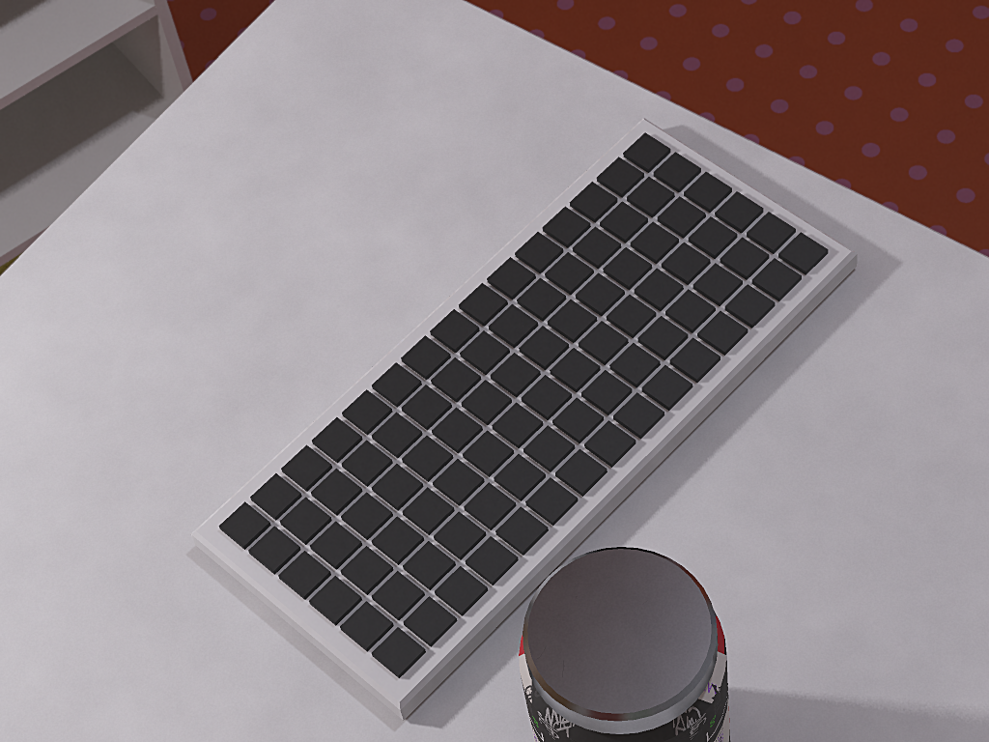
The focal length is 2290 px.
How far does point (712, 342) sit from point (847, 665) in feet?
0.531

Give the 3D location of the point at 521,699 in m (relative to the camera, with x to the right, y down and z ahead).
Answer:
(0.011, 0.137, 0.956)

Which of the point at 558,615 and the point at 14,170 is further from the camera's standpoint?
the point at 14,170

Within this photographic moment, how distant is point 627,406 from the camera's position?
39.79 inches

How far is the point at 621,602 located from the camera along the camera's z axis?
33.14 inches

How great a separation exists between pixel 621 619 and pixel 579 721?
40 millimetres

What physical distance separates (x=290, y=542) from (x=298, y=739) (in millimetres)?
87

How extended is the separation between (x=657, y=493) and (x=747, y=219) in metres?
0.143

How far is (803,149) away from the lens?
7.001 ft

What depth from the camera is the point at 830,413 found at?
101.8 centimetres

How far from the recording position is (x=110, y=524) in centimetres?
102.5

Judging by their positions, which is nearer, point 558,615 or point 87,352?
point 558,615

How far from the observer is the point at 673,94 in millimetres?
2187

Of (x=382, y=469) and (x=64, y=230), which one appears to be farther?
(x=64, y=230)

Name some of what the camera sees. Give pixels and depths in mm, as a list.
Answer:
- keyboard (522, 413): 1014 mm

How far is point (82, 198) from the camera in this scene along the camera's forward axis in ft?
3.712

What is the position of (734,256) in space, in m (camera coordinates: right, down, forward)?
(0.110, -0.052, 1.050)

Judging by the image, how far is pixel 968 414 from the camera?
3.314 feet
